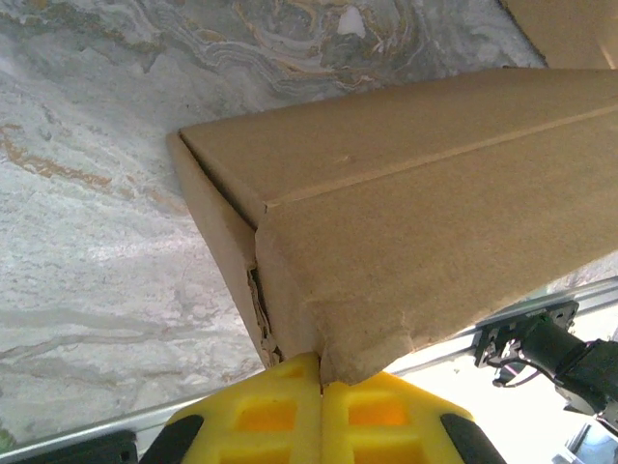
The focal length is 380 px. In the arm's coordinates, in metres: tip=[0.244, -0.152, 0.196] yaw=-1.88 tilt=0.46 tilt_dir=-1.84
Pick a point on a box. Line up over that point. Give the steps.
Box: at (574, 33)
Where the gripper would land: (265, 295)
Error right in the image ≈ 0.345 m
Error up in the image ≈ 0.091 m
Image right, in the arm's axes = (cos(yaw), sin(yaw)) = (cos(-1.88), sin(-1.88)) = (-0.304, -0.953)
Image up, in the arm's axes = (-sin(yaw), cos(yaw)) = (0.953, -0.304)
Move = error right · image right + error up · image up = 0.345 · (-0.304, -0.953) + 0.091 · (0.953, -0.304) = (-0.018, -0.356) m
Goal = tip + move = (0.244, -0.152) + (-0.018, -0.356) = (0.226, -0.508) m
Distance to move = √((-0.018)² + (-0.356)²) = 0.356 m
Lined up already (within 0.02 m)? 0.356 ≥ 0.02, so no
